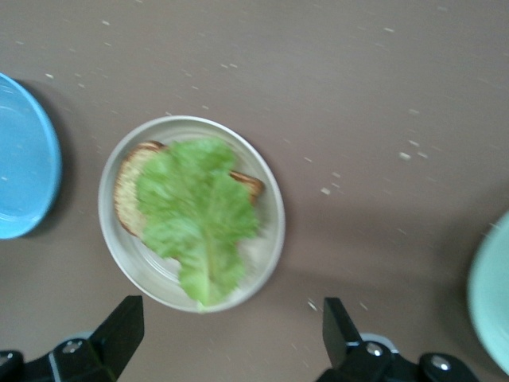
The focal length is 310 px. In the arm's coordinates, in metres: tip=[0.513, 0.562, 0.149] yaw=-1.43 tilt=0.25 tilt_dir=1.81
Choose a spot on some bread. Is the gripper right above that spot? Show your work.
Bread: at (131, 219)
Spot straight below the gripper: (278, 237)
Error right in the picture ≈ -0.157 m
Error up in the picture ≈ 0.009 m
Picture right, in the arm's axes = (cos(yaw), sin(yaw)) = (cos(-1.43), sin(-1.43)) = (0.140, -0.990)
Picture up, in the arm's axes = (-sin(yaw), cos(yaw)) = (0.990, 0.140)
Move = error right × picture right + error up × picture up = -0.157 × (0.140, -0.990) + 0.009 × (0.990, 0.140) = (-0.013, 0.157) m
Goal = tip + move = (0.513, 0.562) + (-0.013, 0.157) = (0.500, 0.719) m
Length of the move = √((-0.013)² + 0.157²) = 0.158 m
Lined up (within 0.02 m)? 0.158 ≥ 0.02, so no
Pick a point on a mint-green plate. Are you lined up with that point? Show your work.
Mint-green plate: at (488, 282)
Spot straight below the gripper: (278, 237)
Error right in the picture ≈ 0.178 m
Error up in the picture ≈ -0.031 m
Picture right, in the arm's axes = (cos(yaw), sin(yaw)) = (cos(-1.43), sin(-1.43)) = (0.140, -0.990)
Picture up, in the arm's axes = (-sin(yaw), cos(yaw)) = (0.990, 0.140)
Move = error right × picture right + error up × picture up = 0.178 × (0.140, -0.990) + (-0.031) × (0.990, 0.140) = (-0.006, -0.181) m
Goal = tip + move = (0.513, 0.562) + (-0.006, -0.181) = (0.507, 0.381) m
Length of the move = √((-0.006)² + (-0.181)²) = 0.181 m
Lined up (within 0.02 m)? 0.181 ≥ 0.02, so no
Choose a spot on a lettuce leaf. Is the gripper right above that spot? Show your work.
Lettuce leaf: at (199, 211)
Spot straight below the gripper: (278, 237)
Error right in the picture ≈ -0.076 m
Error up in the picture ≈ 0.023 m
Picture right, in the arm's axes = (cos(yaw), sin(yaw)) = (cos(-1.43), sin(-1.43)) = (0.140, -0.990)
Picture up, in the arm's axes = (-sin(yaw), cos(yaw)) = (0.990, 0.140)
Move = error right × picture right + error up × picture up = -0.076 × (0.140, -0.990) + 0.023 × (0.990, 0.140) = (0.012, 0.078) m
Goal = tip + move = (0.513, 0.562) + (0.012, 0.078) = (0.525, 0.640) m
Length of the move = √(0.012² + 0.078²) = 0.079 m
Lined up (within 0.02 m)? 0.079 ≥ 0.02, so no
